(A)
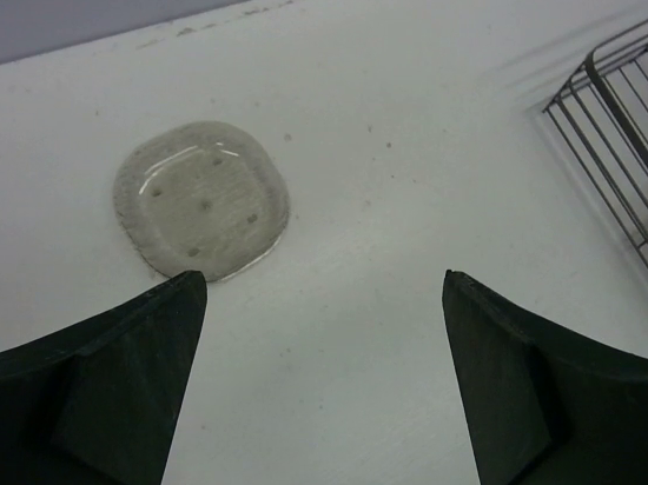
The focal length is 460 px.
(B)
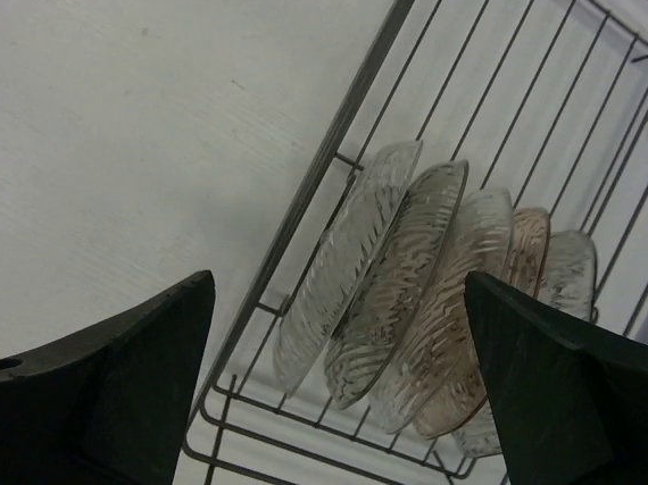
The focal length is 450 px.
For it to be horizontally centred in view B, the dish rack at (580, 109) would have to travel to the left.
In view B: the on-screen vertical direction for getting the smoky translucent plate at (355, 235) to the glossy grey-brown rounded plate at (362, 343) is down
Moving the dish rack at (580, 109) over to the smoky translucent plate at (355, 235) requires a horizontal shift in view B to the left.
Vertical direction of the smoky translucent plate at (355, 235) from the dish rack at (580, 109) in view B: down
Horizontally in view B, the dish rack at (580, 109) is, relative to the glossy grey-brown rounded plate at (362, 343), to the right.
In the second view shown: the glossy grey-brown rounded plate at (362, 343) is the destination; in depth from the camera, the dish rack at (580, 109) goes closer
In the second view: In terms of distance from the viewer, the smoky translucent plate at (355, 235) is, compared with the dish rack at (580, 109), closer.
